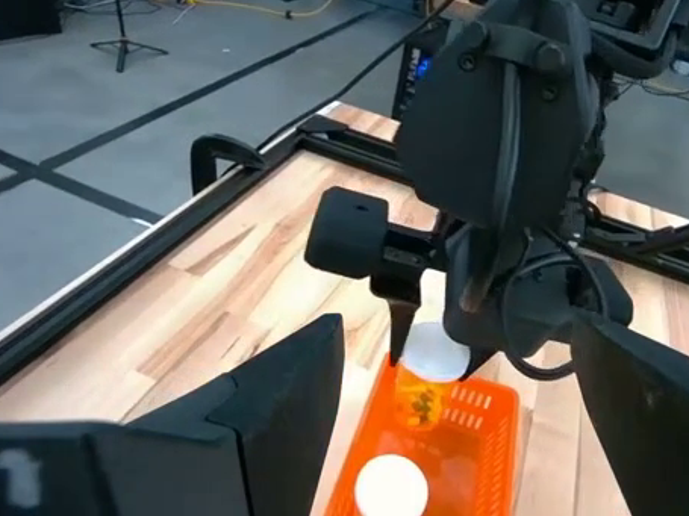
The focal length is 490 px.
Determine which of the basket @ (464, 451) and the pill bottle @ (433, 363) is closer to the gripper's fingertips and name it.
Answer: The pill bottle.
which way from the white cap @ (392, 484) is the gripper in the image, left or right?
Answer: Right.
